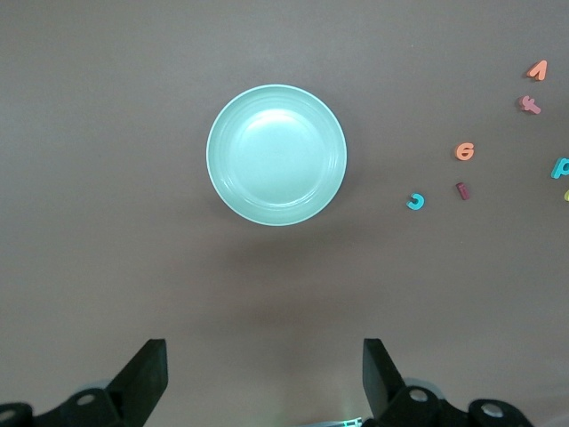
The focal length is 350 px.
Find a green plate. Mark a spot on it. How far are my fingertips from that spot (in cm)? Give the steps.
Where the fingertips would meet: pixel (265, 347), depth ~ 16.4 cm
Green plate: pixel (276, 141), depth ~ 49.9 cm
Forward = object depth - fingertip depth = 49.9 - 16.4 = 33.5 cm
Right of the fingertips ~ -0.6 cm
Down from the fingertips ~ -17.2 cm
Distance = sqrt(forward**2 + right**2 + down**2) = sqrt(33.5**2 + (-0.6)**2 + (-17.2)**2) = 37.7 cm
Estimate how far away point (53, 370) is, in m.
0.610
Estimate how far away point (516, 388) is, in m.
0.629
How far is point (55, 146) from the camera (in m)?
0.503
